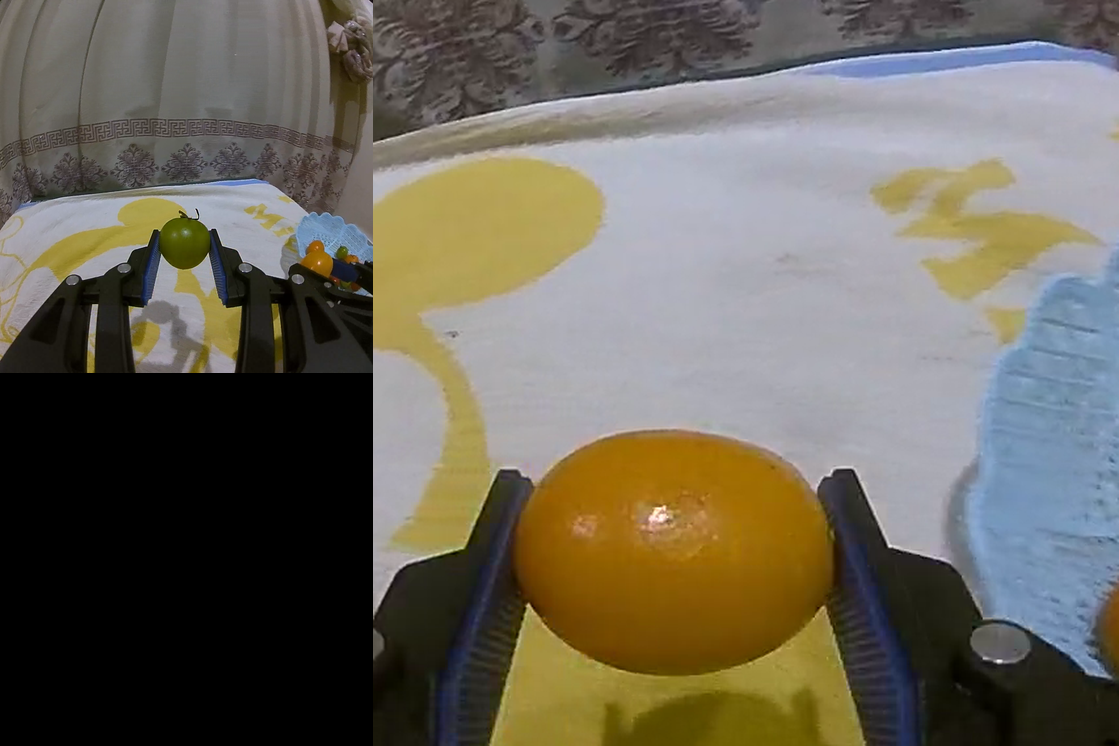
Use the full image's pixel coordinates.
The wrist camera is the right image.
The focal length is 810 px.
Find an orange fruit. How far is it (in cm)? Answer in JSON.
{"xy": [674, 547], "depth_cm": 9.6}
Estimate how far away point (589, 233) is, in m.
0.383
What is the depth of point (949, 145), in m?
0.361
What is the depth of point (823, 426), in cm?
26.4
